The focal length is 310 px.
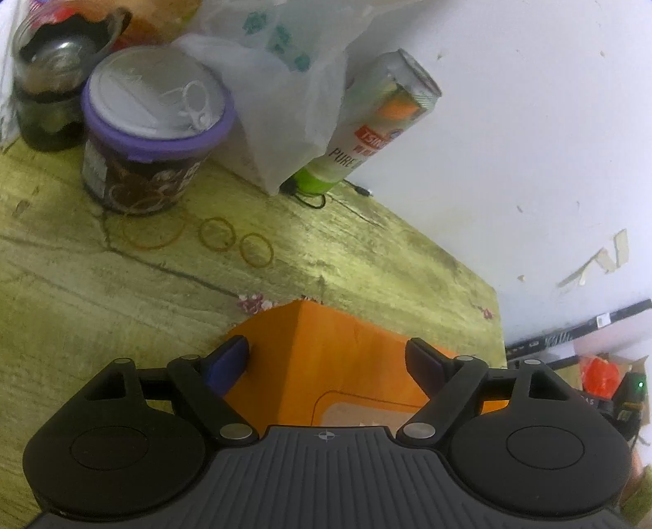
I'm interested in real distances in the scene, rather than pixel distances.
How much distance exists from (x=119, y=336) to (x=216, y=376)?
98 millimetres

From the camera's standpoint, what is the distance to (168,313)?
0.596ft

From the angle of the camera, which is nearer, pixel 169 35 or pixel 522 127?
pixel 169 35

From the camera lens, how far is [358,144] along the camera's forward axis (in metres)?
0.245

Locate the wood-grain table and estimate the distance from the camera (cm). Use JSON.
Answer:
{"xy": [100, 311], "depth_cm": 15.2}

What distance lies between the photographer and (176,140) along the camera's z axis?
14.3 cm

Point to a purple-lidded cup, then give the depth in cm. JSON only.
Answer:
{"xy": [154, 134], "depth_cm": 13.4}

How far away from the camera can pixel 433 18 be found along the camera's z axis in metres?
0.189

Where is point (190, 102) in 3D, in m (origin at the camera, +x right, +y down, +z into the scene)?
(-0.080, -0.097, 0.154)

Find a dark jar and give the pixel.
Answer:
(54, 80)

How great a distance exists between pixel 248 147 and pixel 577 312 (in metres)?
0.961

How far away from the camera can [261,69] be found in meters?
0.178

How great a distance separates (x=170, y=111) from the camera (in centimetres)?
14.3

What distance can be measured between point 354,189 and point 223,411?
1.109 ft

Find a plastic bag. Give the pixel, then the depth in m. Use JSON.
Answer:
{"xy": [282, 80], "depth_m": 0.168}

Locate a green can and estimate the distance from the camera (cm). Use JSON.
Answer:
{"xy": [368, 130], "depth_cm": 23.3}

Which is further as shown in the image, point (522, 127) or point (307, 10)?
point (522, 127)

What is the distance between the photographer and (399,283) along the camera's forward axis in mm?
359

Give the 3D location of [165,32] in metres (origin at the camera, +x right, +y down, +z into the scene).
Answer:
(-0.145, -0.212, 0.194)

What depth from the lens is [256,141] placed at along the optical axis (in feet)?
0.679

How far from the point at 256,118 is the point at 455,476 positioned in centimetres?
21.0

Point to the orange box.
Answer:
[352, 361]

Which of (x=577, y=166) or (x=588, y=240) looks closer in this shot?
(x=577, y=166)
